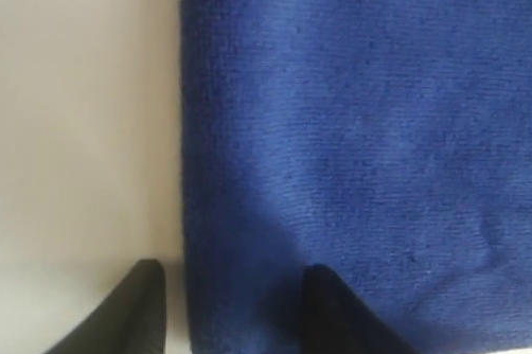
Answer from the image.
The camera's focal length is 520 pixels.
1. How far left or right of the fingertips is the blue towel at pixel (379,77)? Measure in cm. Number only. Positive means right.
3.7
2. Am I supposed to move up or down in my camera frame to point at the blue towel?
up
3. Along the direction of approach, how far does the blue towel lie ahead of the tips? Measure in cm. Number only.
2.8
